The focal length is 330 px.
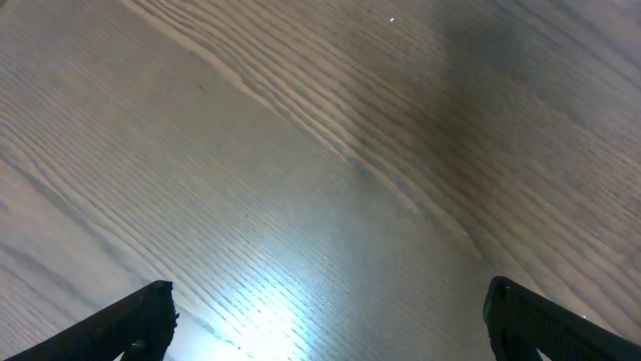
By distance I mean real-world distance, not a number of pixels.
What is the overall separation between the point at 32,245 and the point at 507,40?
18.39 inches

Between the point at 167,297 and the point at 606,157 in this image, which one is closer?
the point at 167,297

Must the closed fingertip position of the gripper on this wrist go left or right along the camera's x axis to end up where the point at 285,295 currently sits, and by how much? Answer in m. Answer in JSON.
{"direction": "left", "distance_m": 0.031}

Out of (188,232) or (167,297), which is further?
(188,232)

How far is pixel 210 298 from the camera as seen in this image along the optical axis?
28.4 cm

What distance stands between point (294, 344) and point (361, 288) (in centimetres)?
7.4

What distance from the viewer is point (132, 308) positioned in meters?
0.077

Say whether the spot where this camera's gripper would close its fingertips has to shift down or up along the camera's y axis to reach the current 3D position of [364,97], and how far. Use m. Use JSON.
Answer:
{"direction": "up", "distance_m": 0.107}

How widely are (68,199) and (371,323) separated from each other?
29.5 cm

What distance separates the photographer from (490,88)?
282 mm

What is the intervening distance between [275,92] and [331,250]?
5.80 inches

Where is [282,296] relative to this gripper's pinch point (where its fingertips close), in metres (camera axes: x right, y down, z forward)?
(-0.033, 0.065, 0.185)

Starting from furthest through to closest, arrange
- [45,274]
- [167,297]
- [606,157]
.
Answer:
[45,274] → [606,157] → [167,297]

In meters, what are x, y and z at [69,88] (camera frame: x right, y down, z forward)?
(-0.238, -0.087, 0.303)

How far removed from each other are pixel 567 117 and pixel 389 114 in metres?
0.152

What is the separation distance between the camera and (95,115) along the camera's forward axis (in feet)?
0.984

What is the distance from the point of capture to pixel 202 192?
0.290m

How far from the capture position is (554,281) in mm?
269

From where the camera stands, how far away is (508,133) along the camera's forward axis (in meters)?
0.278

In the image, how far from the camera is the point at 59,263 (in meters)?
0.294

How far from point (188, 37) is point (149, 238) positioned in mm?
187

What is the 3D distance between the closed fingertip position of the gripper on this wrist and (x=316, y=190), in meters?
0.191

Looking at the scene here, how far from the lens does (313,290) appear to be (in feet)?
0.916

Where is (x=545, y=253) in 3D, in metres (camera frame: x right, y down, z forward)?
(0.187, 0.060, 0.271)

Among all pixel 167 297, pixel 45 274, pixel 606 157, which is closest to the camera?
pixel 167 297

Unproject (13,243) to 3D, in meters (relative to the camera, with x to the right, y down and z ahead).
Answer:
(-0.285, 0.057, 0.298)
